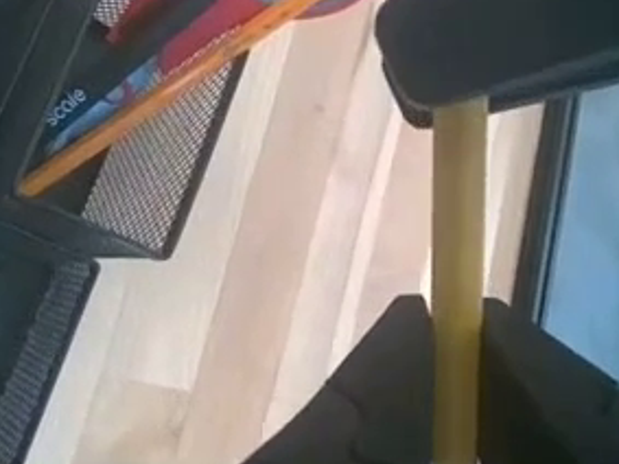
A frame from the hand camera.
**Question:** At what distance from the camera does the point at 257,263 appear? Report lengths in inches. No need to be exact.
**Answer:** 15 inches

**Question:** At what distance from the camera does the point at 160,176 appear? Report lengths in inches. No need to be exact.
**Answer:** 10 inches

**Question:** At what distance from the camera does the point at 471,311 appear? Report lengths in inches. No need to be exact.
**Answer:** 4 inches

